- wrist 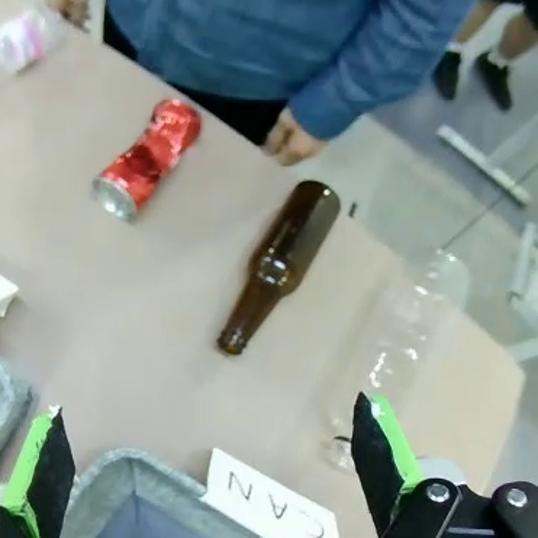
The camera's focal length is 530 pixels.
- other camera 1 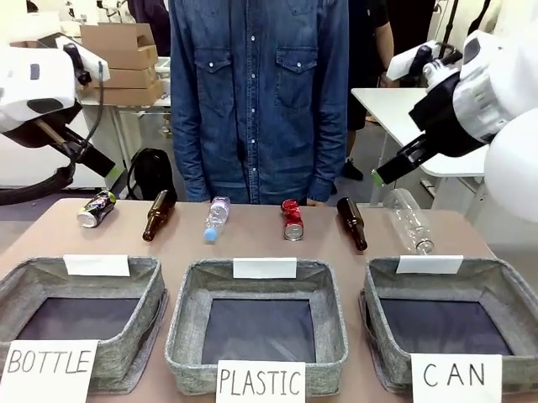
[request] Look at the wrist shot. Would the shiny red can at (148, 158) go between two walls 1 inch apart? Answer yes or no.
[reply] no
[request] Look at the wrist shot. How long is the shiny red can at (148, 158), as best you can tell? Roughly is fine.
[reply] 5 inches
